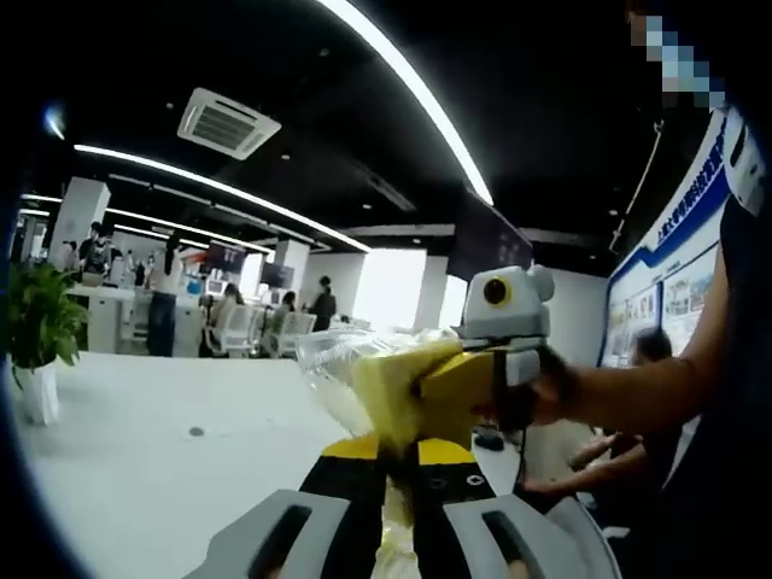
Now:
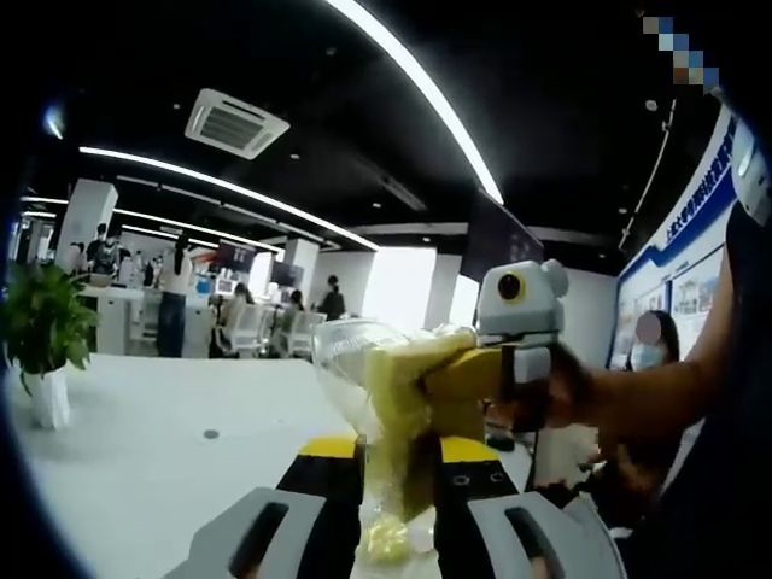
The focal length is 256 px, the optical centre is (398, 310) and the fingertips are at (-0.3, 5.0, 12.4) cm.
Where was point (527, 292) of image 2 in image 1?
[513, 297]
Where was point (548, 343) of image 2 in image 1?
[536, 346]
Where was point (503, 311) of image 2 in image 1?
[489, 316]
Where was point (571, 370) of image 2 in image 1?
[557, 372]
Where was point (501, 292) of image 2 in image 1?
[487, 297]
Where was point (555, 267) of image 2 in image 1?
[541, 271]
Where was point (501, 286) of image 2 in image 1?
[487, 291]
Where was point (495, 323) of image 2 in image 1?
[481, 328]
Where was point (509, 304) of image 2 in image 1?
[495, 309]
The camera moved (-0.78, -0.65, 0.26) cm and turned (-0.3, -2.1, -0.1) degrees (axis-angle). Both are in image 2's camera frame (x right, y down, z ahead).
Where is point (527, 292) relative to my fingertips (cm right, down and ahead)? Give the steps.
Match in image 1: (513, 297)
Lens distortion: small
Corrected for the turn = (513, 297) rotated by (0.3, 2.1, 0.1) degrees = (525, 296)
Parallax in y = 296 - 292 = 4 px, too small to triangulate
Depth by eye: about 21.1 cm
Right of the camera: about 11.7 cm
Down from the camera: about -1.7 cm
From the fingertips = (right, down, depth) - fingertips = (11.7, -1.7, 21.1) - (-0.3, 5.0, 12.4) = (12.0, -6.7, 8.7) cm
If I closed now, would that point be between the fingertips? no
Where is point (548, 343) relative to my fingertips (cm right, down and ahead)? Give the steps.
Match in image 1: (536, 346)
Lens distortion: too large to triangulate
Depth by eye: about 19.9 cm
Right of the camera: about 13.3 cm
Down from the camera: about 2.9 cm
From the fingertips = (right, down, depth) - fingertips = (13.3, 2.9, 19.9) - (-0.3, 5.0, 12.4) = (13.6, -2.1, 7.5) cm
If I closed now, would that point be between the fingertips? no
